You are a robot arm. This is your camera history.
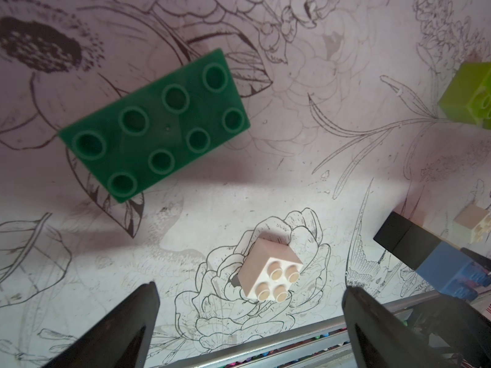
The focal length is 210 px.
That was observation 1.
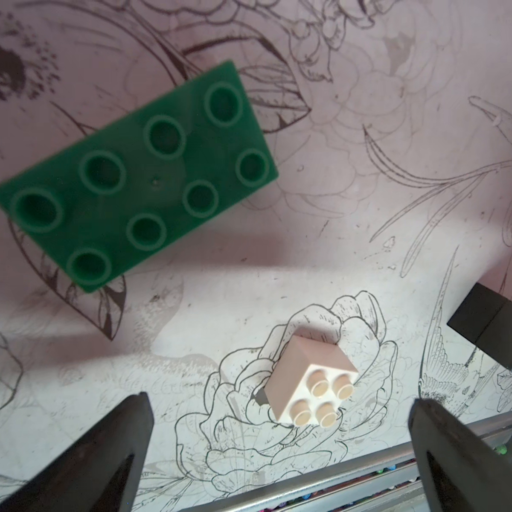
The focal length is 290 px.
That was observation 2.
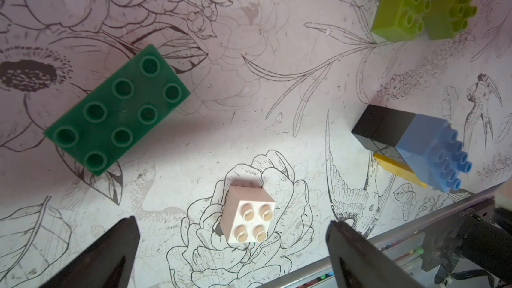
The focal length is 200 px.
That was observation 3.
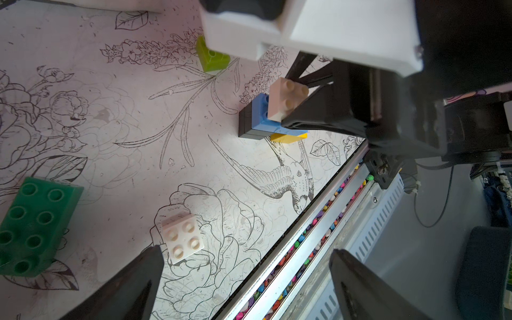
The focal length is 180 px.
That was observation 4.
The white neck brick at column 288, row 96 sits 16 cm from the camera.
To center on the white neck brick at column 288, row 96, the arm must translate right.
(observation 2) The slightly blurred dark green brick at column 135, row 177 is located 8 cm from the end effector's fingertips.
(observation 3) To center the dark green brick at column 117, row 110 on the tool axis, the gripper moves 6 cm to the left and 5 cm up.
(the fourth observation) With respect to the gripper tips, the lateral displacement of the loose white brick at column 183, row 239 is 6 cm to the left.
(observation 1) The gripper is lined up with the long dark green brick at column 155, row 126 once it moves 4 cm to the left and 7 cm up.
